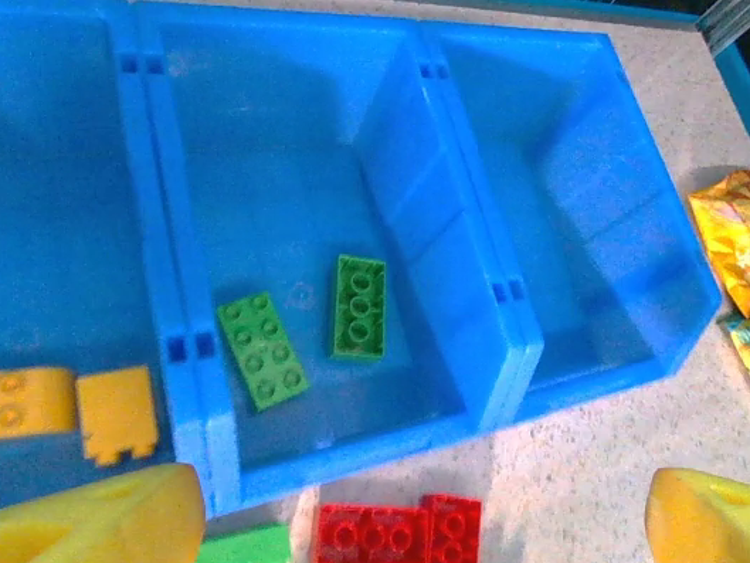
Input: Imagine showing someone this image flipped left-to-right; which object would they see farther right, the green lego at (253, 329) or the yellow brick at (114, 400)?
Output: the yellow brick
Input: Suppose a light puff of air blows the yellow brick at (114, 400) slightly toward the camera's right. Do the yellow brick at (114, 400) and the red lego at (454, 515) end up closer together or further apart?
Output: closer together
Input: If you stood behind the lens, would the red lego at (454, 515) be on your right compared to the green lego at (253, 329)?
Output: yes
